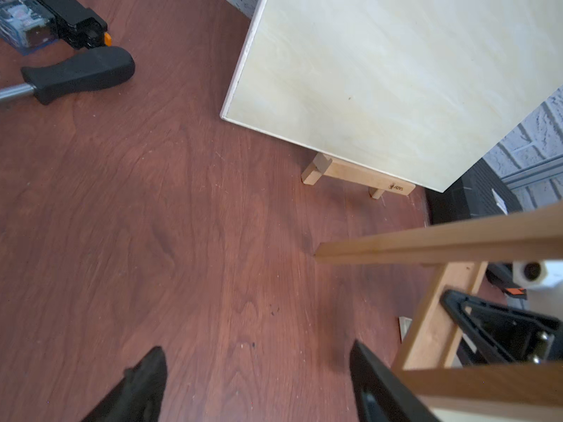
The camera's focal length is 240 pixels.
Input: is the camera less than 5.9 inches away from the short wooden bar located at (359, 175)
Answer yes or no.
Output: No.
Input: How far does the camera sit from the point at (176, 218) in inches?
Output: Approx. 8.4 inches.
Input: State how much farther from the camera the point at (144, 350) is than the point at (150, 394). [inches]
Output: Approx. 3.6 inches.
